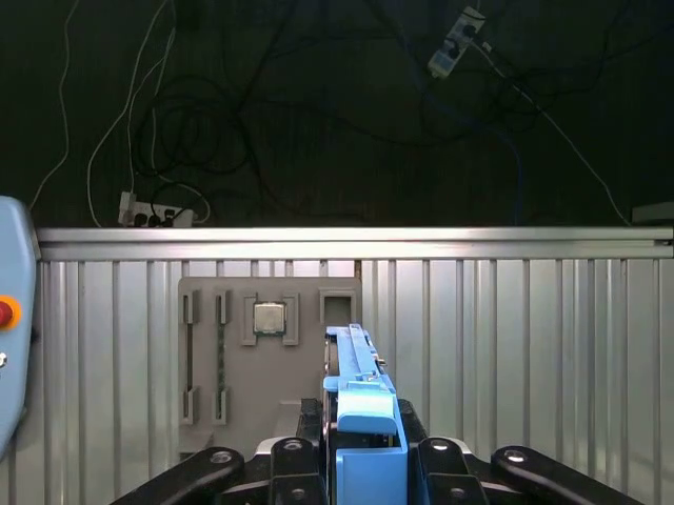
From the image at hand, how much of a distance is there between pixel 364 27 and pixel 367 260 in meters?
1.105

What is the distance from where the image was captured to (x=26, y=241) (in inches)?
17.47

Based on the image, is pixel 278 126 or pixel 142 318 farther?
pixel 278 126

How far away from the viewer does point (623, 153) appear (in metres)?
1.346

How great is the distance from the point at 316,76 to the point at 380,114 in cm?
23.5

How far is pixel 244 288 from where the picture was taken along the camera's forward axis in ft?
1.531

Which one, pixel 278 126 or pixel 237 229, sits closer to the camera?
pixel 237 229

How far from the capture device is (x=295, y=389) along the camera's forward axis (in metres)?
0.473

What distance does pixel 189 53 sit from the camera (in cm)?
130.2

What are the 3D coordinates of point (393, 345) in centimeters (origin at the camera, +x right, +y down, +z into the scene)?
(6.5, 10.2, 48.4)

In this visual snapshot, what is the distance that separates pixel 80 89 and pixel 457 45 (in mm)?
1204

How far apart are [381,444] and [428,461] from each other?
2.1 centimetres

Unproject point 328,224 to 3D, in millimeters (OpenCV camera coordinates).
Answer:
(-29, -106, 1318)

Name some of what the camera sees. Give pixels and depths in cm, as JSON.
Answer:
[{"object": "processor chip", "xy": [271, 317], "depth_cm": 46.0}, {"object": "ribbed metal table", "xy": [506, 348], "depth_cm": 48.8}, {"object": "disk", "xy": [358, 368], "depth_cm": 16.8}, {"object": "grey fixture plate", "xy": [226, 390], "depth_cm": 46.3}]

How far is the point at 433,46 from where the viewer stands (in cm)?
131.9

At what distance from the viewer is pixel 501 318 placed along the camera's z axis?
0.488m

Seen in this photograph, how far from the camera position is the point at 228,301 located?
46.0 cm
